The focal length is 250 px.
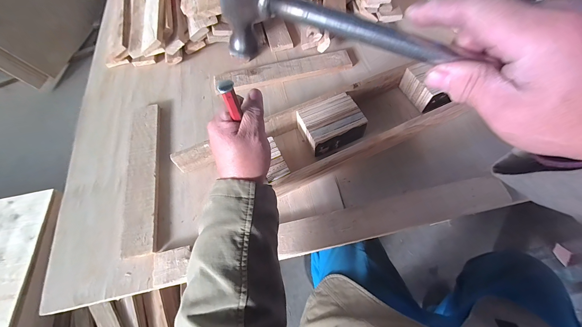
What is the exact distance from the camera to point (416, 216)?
48.4cm

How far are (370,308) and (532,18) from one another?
1.519ft

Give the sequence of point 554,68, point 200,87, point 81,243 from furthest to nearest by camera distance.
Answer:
1. point 200,87
2. point 81,243
3. point 554,68

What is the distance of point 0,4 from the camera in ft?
5.330

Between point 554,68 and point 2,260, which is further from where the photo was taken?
point 2,260

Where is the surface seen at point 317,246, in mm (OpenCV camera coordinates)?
(47, 146, 443)

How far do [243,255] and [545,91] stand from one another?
0.272 metres

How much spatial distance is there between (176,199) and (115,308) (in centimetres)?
61.4

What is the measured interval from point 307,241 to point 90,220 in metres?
0.437

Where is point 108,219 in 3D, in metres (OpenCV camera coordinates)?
(-0.362, 0.110, 0.500)

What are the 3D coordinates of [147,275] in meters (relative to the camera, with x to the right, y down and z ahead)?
(-0.258, 0.200, 0.452)

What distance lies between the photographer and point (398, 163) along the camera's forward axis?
56.1cm

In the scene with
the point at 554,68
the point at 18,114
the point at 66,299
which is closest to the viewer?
the point at 554,68

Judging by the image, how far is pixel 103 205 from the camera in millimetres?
517

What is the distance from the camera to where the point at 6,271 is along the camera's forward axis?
87.4 centimetres

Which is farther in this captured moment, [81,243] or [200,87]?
[200,87]

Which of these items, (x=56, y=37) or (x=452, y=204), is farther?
(x=56, y=37)

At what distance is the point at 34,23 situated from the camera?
1.757m

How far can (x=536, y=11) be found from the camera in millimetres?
135

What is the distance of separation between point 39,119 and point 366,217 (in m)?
1.987

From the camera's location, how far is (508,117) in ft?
0.519

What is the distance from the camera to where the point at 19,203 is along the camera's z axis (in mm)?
1009

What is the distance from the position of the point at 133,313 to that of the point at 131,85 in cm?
73.3
